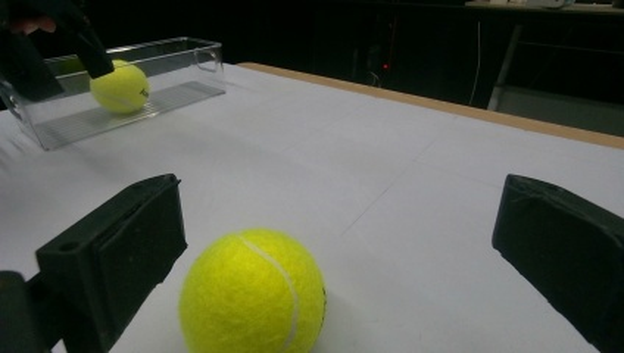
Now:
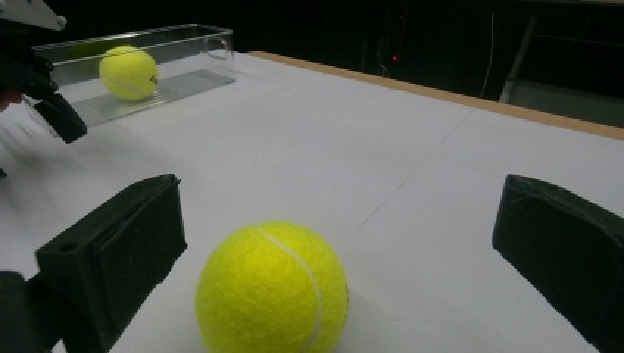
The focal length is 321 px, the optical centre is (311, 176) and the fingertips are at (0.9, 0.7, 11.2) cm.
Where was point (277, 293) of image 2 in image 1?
[254, 296]
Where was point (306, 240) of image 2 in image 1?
[284, 246]
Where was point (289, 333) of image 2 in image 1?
[265, 333]
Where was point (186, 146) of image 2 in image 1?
[175, 157]
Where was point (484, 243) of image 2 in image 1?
[474, 247]
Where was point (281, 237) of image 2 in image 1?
[260, 244]
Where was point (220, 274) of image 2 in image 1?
[201, 280]
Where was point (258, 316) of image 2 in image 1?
[236, 319]
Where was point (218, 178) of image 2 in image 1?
[207, 188]
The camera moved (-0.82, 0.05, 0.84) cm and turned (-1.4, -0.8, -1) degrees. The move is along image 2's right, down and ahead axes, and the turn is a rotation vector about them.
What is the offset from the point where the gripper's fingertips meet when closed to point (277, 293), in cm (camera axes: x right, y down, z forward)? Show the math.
Same point in image 1: (254, 296)
Lens distortion: small
Without the rotation = (254, 296) rotated by (1.4, 0.8, 1) degrees = (257, 286)
Shift in x = 257 − 277 = -20 px
Pixels from centre = 257 − 311 = -54 px
Depth = (focal length × move right − pixels from centre × move ahead) / shift = (321 × (-0.82) − (-54) × 0.84) / (-20) = (-263.22 − (-45.36)) / (-20) = -217.86 / (-20) = 10.9 cm
Right of the camera = (x − centre x) × depth / focal length = (277 − 311) × 10.9 / 321 = -1.2 cm
Down from the camera = (y − centre y) × depth / focal length = (293 − 176) × 10.9 / 321 = 4.0 cm
From the fingertips = (right, down, depth) − fingertips = (-1.2, 4.0, 10.9) − (0.9, 0.7, 11.2) = (-2.1, 3.3, -0.3) cm
Between the fingers? no
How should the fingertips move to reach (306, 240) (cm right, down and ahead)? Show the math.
Same point in image 1: (284, 246)
Lens distortion: small
Without the rotation = (284, 246) rotated by (1.4, 0.8, 1) degrees = (287, 237)
Shift in x = 287 − 306 = -19 px
Pixels from centre = 287 − 311 = -24 px
Depth = (focal length × move right − pixels from centre × move ahead) / shift = (321 × (-0.82) − (-24) × 0.84) / (-19) = (-263.22 − (-20.16)) / (-19) = -243.06 / (-19) = 12.8 cm
Right of the camera = (x − centre x) × depth / focal length = (306 − 311) × 12.8 / 321 = -0.2 cm
Down from the camera = (y − centre y) × depth / focal length = (240 − 176) × 12.8 / 321 = 2.6 cm
From the fingertips = (right, down, depth) − fingertips = (-0.2, 2.6, 12.8) − (0.9, 0.7, 11.2) = (-1.1, 1.9, 1.6) cm
Between the fingers? no
